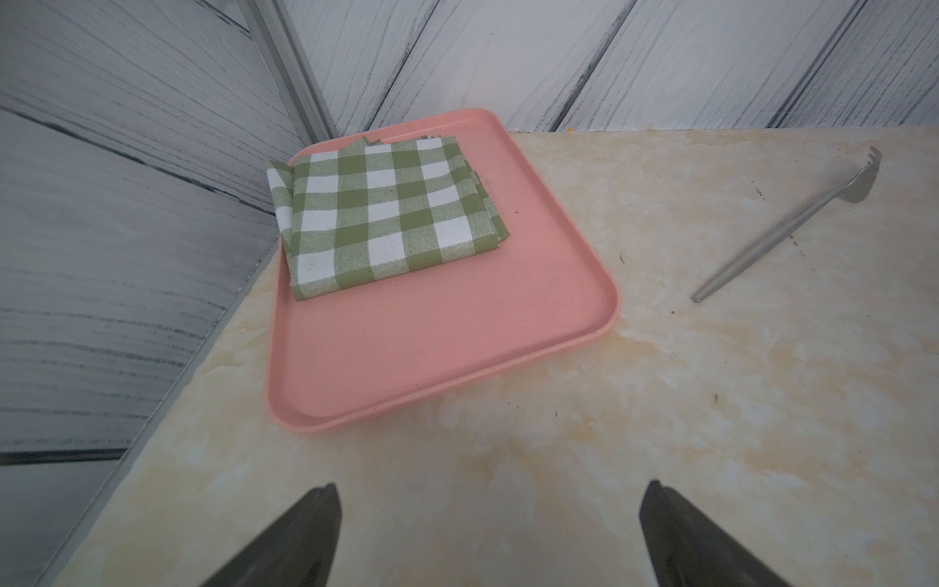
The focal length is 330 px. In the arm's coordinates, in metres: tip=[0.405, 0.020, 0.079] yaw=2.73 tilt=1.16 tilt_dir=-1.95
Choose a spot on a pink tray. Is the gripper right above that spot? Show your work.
Pink tray: at (383, 343)
Where the gripper would land: (486, 529)
Offset right in the picture ≈ -0.064 m
Offset up in the picture ≈ 0.093 m
Picture right, in the arm's axes = (cos(yaw), sin(yaw)) = (cos(2.73), sin(2.73)) = (-0.916, 0.400)
Picture up, in the arm's axes = (-sin(yaw), cos(yaw)) = (-0.400, -0.916)
Move = offset right * picture right + offset up * picture up = -0.064 * (-0.916, 0.400) + 0.093 * (-0.400, -0.916) = (0.021, -0.111) m
Goal = tip + move = (0.405, 0.020) + (0.021, -0.111) = (0.426, -0.091) m
Distance to move = sqrt(0.021^2 + (-0.111)^2) = 0.113 m
Lined up (within 0.02 m)? 0.113 >= 0.02, so no
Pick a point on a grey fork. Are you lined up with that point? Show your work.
Grey fork: at (856, 190)
Where the gripper would land: (486, 529)
Offset right in the picture ≈ 0.294 m
Offset up in the picture ≈ 0.209 m
Picture right, in the arm's axes = (cos(yaw), sin(yaw)) = (cos(2.73), sin(2.73)) = (-0.916, 0.400)
Picture up, in the arm's axes = (-sin(yaw), cos(yaw)) = (-0.400, -0.916)
Move = offset right * picture right + offset up * picture up = 0.294 * (-0.916, 0.400) + 0.209 * (-0.400, -0.916) = (-0.353, -0.074) m
Goal = tip + move = (0.405, 0.020) + (-0.353, -0.074) = (0.052, -0.054) m
Distance to move = sqrt((-0.353)^2 + (-0.074)^2) = 0.361 m
Lined up (within 0.02 m)? 0.361 >= 0.02, so no
